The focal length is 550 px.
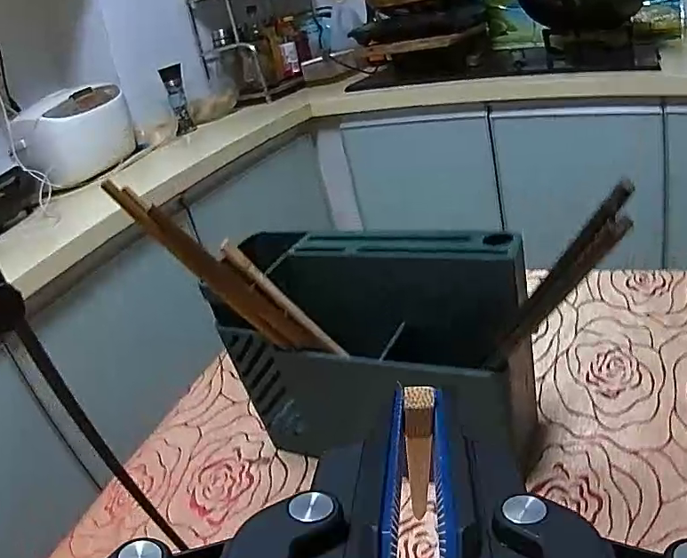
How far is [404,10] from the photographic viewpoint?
125.5 centimetres

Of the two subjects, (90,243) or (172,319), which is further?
(172,319)

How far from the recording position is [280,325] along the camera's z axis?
0.352 metres

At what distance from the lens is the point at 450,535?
0.075 m

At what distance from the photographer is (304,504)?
0.081 meters

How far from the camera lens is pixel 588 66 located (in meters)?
1.017

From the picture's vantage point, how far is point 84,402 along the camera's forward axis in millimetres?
808

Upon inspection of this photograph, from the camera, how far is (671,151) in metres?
0.922

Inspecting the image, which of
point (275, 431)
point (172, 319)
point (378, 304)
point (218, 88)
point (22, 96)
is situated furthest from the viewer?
point (218, 88)

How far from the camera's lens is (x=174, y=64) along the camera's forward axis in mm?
1390

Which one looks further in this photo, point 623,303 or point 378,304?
point 623,303

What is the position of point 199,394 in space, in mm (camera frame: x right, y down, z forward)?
(-149, 118, 541)

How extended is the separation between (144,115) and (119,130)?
170mm

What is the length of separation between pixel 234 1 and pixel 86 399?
1.149 metres

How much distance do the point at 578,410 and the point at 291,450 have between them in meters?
0.235

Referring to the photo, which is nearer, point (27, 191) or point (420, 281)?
point (420, 281)

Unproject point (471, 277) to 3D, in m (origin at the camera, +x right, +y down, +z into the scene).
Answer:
(0.075, -0.001, 0.316)

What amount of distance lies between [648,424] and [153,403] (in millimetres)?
828

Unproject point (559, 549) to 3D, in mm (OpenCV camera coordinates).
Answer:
(30, 39, 67)

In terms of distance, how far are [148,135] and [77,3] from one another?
16.94 inches

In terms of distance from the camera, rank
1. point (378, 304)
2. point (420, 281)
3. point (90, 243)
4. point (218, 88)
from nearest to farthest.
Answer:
point (420, 281) < point (378, 304) < point (90, 243) < point (218, 88)

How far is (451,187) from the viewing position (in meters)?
1.215

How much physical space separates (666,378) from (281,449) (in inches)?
12.80
